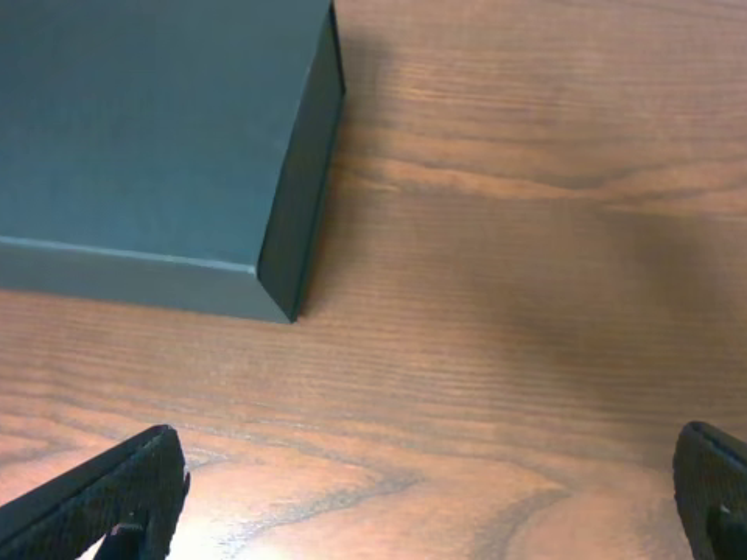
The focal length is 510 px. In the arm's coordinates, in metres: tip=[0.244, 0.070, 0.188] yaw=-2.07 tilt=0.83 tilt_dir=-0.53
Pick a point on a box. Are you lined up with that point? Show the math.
Box: at (133, 115)
Spot straight below the gripper: (411, 482)
Offset right in the picture: about -0.141 m
Offset up in the picture: about 0.166 m
Picture right, in the arm's axes = (cos(yaw), sin(yaw)) = (cos(-2.07), sin(-2.07)) = (-0.479, -0.878)
Picture up, in the arm's axes = (-sin(yaw), cos(yaw)) = (0.878, -0.479)
Move = offset right * picture right + offset up * picture up = -0.141 * (-0.479, -0.878) + 0.166 * (0.878, -0.479) = (0.213, 0.044) m
Goal = tip + move = (0.244, 0.070) + (0.213, 0.044) = (0.457, 0.114) m
Length of the move = sqrt(0.213^2 + 0.044^2) = 0.217 m
Lined up (within 0.02 m)? 0.217 >= 0.02, so no
